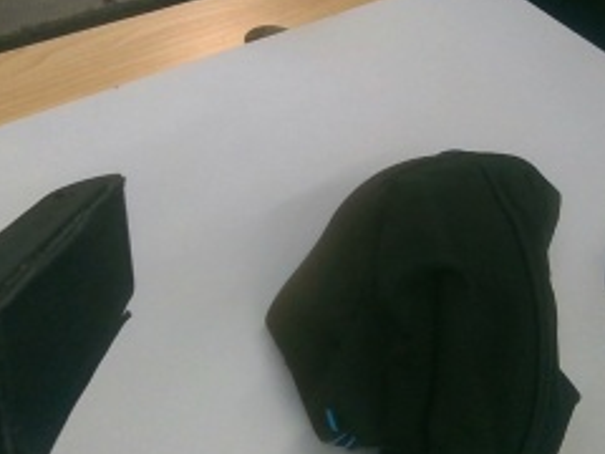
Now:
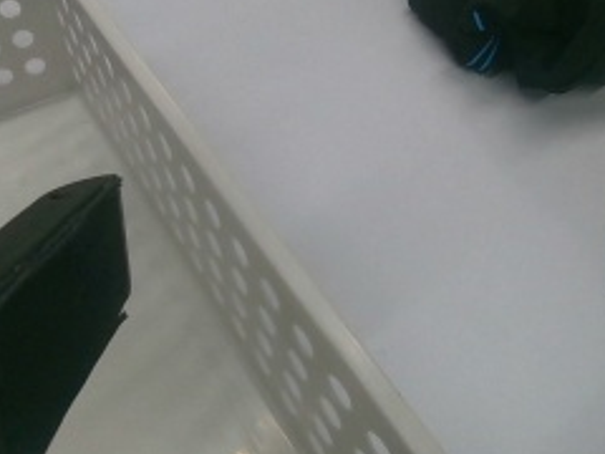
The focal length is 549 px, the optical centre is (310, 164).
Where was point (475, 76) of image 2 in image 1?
[336, 450]
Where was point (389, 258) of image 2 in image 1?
out of view
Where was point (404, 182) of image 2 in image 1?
out of view
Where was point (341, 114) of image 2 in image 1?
out of view
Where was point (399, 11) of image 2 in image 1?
[257, 328]
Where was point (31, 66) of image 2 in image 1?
out of view
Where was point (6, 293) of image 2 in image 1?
on the gripper
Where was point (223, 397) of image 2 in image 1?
out of view
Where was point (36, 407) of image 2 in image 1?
on the gripper
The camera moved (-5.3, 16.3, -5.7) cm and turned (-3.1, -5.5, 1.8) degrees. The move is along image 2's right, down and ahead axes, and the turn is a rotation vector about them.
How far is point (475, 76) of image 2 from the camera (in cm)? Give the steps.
Same point in image 1: (336, 450)
Lens distortion: small
Corrected for the turn = (336, 450) rotated by (3.1, 5.5, -1.8) degrees = (396, 414)
Parallax in y = 414 − 76 = 338 px
Pixels from centre = 414 − 164 = 250 px
Depth = (focal length × move down − pixels from centre × move ahead) / parallax = (549 × 16.3 − 250 × (-5.7)) / 338 = (8948.7 − (-1425)) / 338 = 10373.7 / 338 = 30.7 cm
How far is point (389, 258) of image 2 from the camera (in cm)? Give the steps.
Same point in image 1: out of view, so can't triangulate
Estimated depth ≈ 23.1 cm
